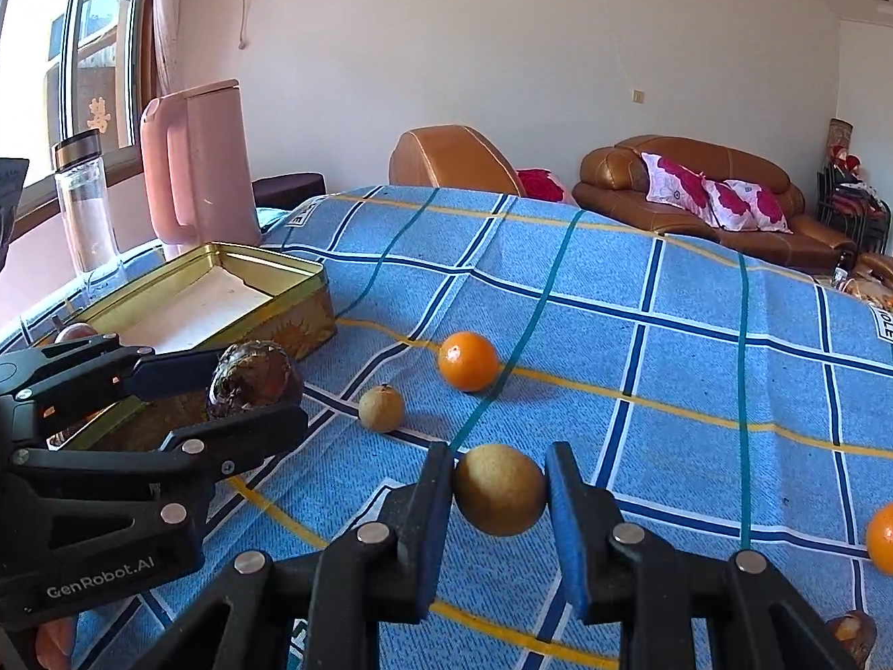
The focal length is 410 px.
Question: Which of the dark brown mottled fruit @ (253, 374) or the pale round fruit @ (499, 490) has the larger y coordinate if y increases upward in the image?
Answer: the dark brown mottled fruit

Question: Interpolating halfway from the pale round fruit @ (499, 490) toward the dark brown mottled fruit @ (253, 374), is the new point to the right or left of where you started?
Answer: left

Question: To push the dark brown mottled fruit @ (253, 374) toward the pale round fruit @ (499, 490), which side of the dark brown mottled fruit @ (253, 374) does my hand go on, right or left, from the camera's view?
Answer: left

